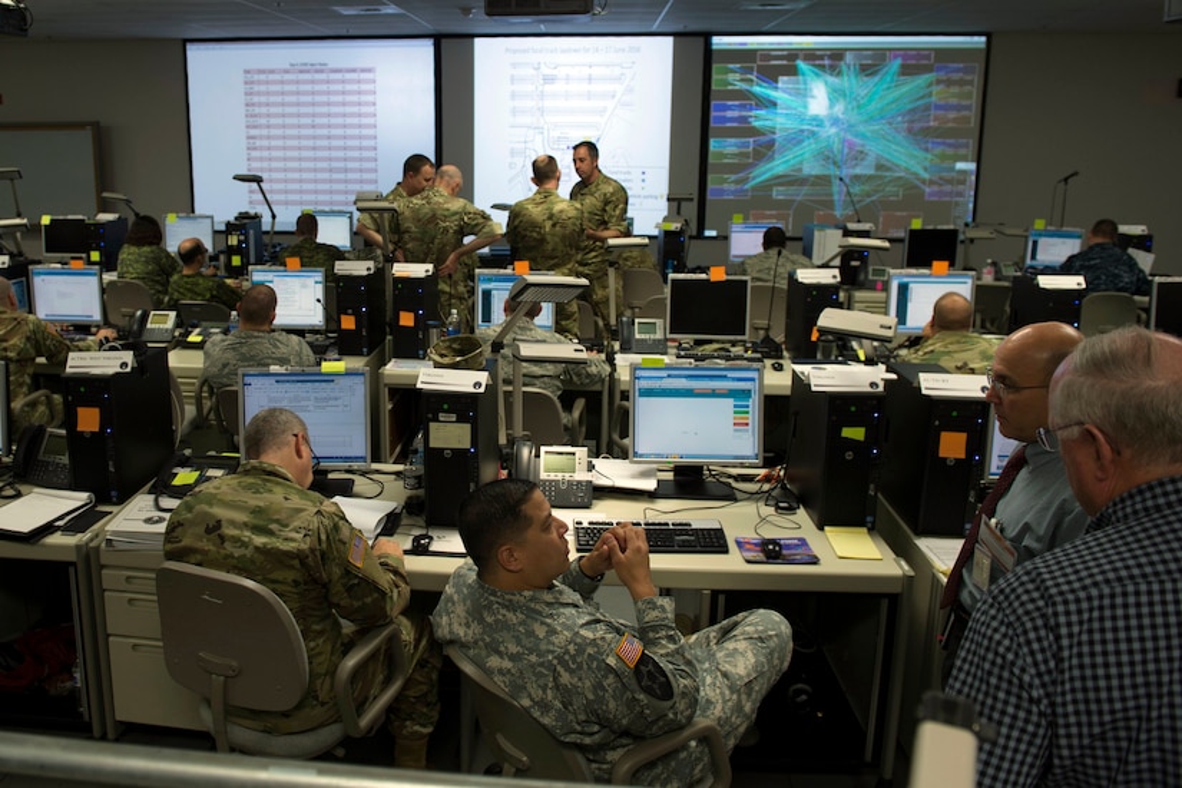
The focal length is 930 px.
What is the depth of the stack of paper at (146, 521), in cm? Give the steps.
Opposite edges: (106, 545), (178, 500)
Actual span ~ 24.8 cm
Span in the image = sqrt((178 - 106)**2 + (545 - 500)**2) = 85 px
Depth = focal length * actual span / span in the image = 930 * 24.8 / 85 = 271.3 cm
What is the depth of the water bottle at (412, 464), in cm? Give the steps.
Opposite edges: (417, 431), (416, 490)
Actual span ~ 19.9 cm
Span in the image = sqrt((417 - 416)**2 + (490 - 431)**2) = 59 px
Depth = focal length * actual span / span in the image = 930 * 19.9 / 59 = 313.7 cm
